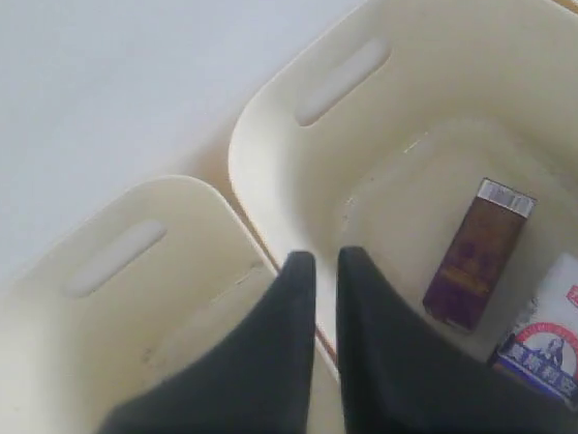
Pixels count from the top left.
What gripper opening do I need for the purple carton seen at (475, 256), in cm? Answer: around 3.2 cm
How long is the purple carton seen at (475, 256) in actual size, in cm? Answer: around 9.0 cm
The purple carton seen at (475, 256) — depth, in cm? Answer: around 30.0 cm
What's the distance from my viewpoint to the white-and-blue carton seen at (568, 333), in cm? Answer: around 24.8 cm
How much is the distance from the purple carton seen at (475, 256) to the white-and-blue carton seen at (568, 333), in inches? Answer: around 2.6 in
